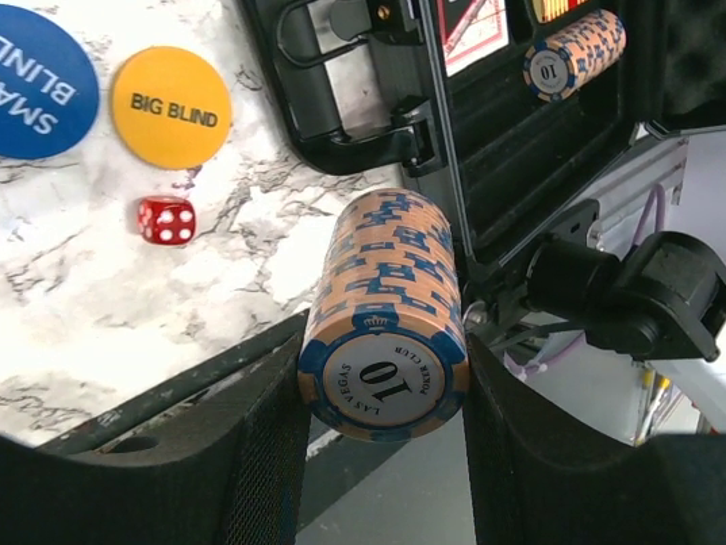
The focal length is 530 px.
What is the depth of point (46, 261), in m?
0.199
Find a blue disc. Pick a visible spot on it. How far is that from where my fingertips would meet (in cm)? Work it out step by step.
Where the fingertips would meet: pixel (387, 344), depth ≈ 14.9 cm
Blue disc: pixel (35, 77), depth ≈ 17.8 cm
Ahead = object depth - fingertip depth = 17.8 - 14.9 = 2.9 cm
Right of the fingertips ≈ -12.1 cm
Down from the fingertips ≈ -8.7 cm
Distance = √(ahead² + right² + down²) = √(2.9² + (-12.1)² + (-8.7)²) = 15.2 cm
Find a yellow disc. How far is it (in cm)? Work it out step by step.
Position in the image: (171, 98)
Edge pixels: (171, 48), (171, 168)
Apparent span = 168 - 48 = 120 px
Actual span ≈ 4.7 cm
Distance = focal length × actual span / apparent span = 530 × 4.7 / 120 = 20.8 cm
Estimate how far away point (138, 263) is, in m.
0.224
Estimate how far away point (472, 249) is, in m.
0.317
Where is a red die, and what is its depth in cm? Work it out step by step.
Position in the image: (165, 217)
Edge pixels: (138, 221), (195, 221)
Apparent span = 195 - 138 = 57 px
Actual span ≈ 2.2 cm
Distance = focal length × actual span / apparent span = 530 × 2.2 / 57 = 20.5 cm
